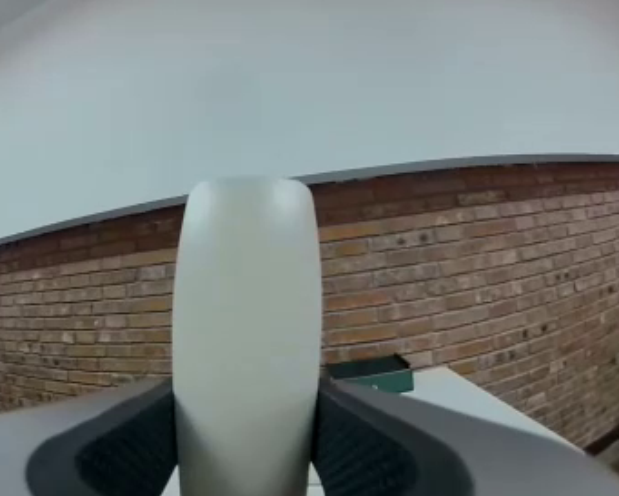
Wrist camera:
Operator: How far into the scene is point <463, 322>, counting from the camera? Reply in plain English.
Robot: Point <463, 322> sits 96.0 cm from the camera.
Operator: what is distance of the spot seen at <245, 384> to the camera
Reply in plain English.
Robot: The camera sees the spot seen at <245, 384> at a depth of 9.2 cm.
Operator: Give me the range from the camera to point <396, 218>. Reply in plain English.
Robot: Along the camera's viewing axis, point <396, 218> is 99.1 cm out.
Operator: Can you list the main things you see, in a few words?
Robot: Pale rounded object, gripper fingers, brick wall, green box, white surface
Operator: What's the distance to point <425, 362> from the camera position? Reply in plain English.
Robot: Looking through the camera, point <425, 362> is about 93.6 cm away.
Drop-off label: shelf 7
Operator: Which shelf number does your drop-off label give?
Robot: The label gives shelf 7.
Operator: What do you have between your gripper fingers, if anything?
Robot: I'm holding a smooth, pale, elongated object with rounded corners.
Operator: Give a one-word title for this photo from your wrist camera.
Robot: Grasp
